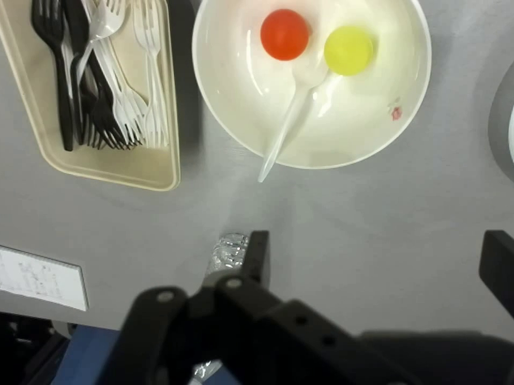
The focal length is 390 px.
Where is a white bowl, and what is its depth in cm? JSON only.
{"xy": [358, 115], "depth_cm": 35.9}
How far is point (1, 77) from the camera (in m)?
0.418
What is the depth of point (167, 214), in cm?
52.0
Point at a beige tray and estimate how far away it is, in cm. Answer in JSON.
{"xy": [142, 167], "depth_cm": 42.9}
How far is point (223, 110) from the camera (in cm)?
33.3
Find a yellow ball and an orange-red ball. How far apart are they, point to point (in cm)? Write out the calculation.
Yellow ball: at (349, 47), depth ≈ 31.4 cm
Orange-red ball: at (285, 33), depth ≈ 30.5 cm
Gap across the image ≈ 5.1 cm
Depth gap = 31.4 - 30.5 = 0.9 cm
Straight-line distance = sqrt(gap across the image^2 + depth gap^2) = sqrt(5.1^2 + 0.9^2) = 5.2 cm
